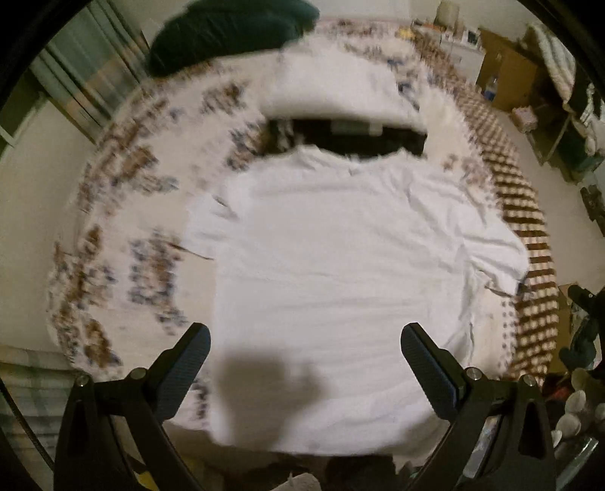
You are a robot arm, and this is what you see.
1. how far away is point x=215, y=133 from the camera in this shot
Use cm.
46.5
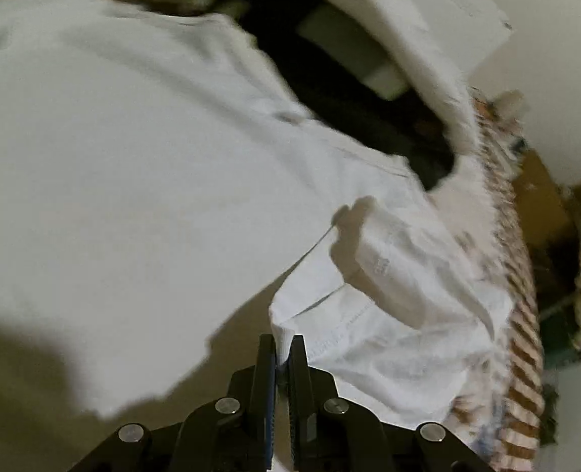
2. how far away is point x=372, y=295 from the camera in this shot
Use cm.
14.3
